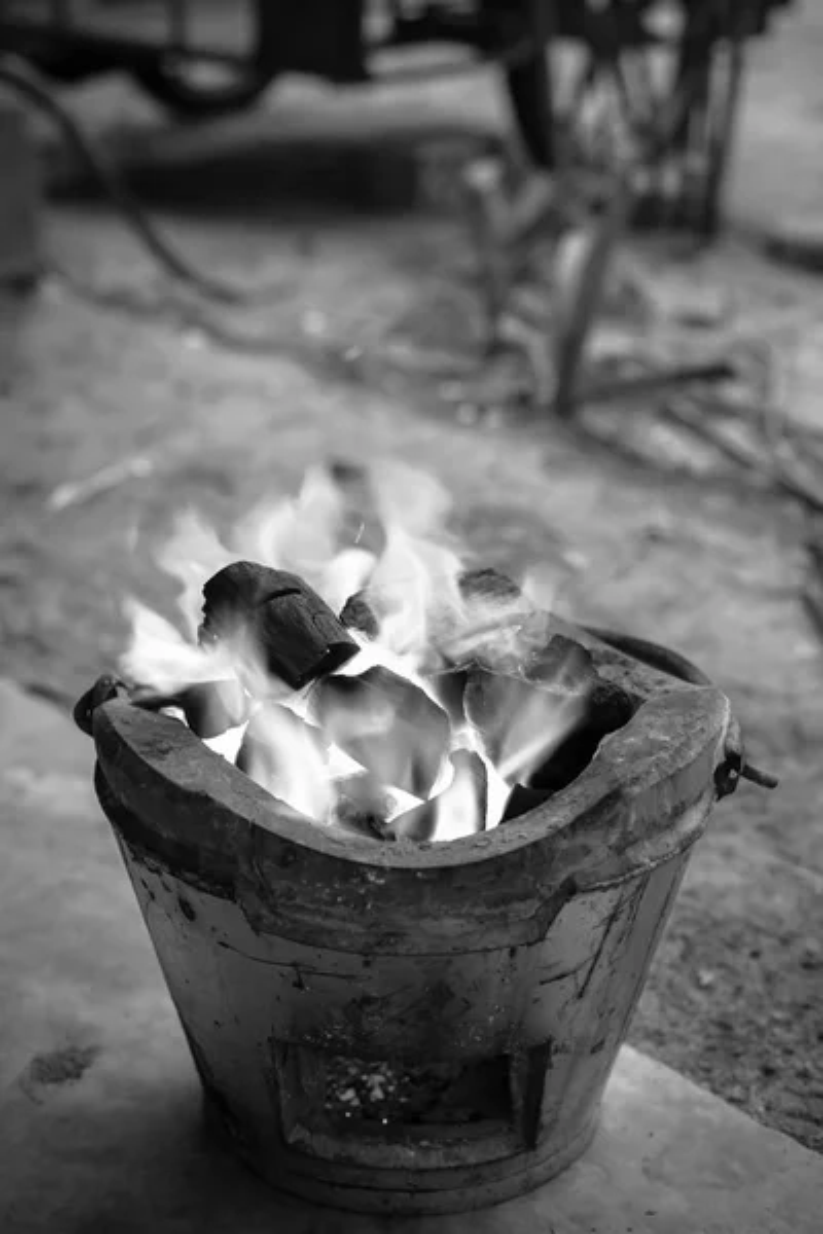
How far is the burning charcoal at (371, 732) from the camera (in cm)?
129.3
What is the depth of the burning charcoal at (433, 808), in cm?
129.0
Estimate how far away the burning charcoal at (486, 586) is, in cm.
137.5
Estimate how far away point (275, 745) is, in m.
1.30
